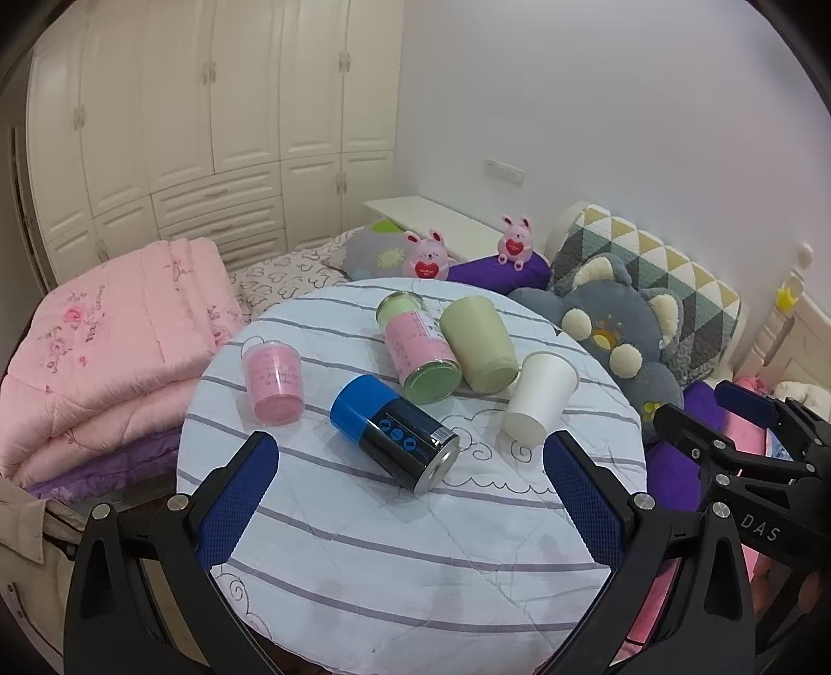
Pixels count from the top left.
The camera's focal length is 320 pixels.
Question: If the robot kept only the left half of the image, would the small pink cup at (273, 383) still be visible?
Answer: yes

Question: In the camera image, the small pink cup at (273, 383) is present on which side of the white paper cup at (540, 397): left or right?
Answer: left

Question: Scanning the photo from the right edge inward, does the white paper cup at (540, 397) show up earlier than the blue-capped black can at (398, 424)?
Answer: yes

